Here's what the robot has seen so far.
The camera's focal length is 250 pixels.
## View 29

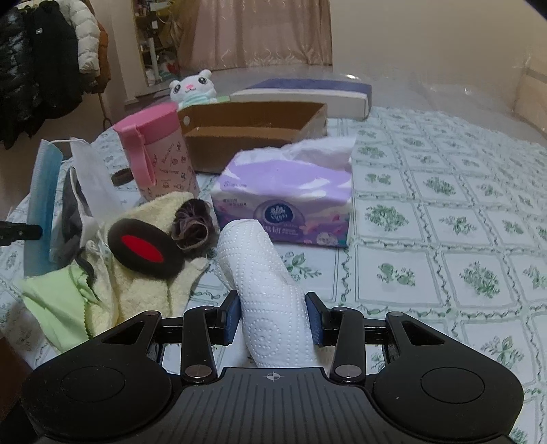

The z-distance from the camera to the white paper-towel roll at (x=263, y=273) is 129 mm.
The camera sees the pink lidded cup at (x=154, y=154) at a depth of 274 mm.
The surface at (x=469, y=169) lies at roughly 345 mm from the camera.
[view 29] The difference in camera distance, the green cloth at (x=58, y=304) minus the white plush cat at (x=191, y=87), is -409 mm.
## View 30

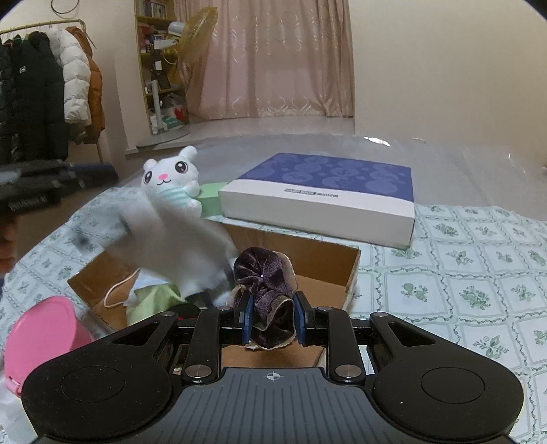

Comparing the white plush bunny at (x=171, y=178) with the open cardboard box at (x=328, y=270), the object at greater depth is the white plush bunny.
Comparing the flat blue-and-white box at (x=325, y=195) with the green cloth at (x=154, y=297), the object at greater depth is the flat blue-and-white box.
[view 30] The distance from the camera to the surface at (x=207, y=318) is 86 mm.
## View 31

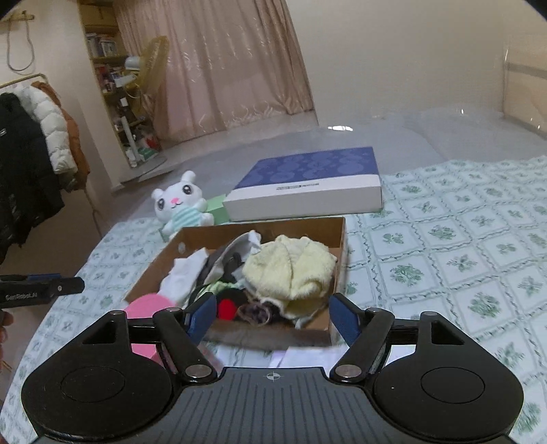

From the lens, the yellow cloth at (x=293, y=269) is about 331 mm away.
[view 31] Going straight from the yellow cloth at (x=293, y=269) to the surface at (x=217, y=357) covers 163 mm.
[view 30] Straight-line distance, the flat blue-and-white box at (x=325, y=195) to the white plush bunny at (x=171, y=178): 286 mm.
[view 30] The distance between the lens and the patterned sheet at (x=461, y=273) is 301 mm.
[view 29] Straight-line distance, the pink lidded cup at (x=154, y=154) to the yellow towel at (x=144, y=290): 166 mm.
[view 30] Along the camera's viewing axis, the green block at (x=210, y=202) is 496 mm out.
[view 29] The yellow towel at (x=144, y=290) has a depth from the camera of 203 mm.
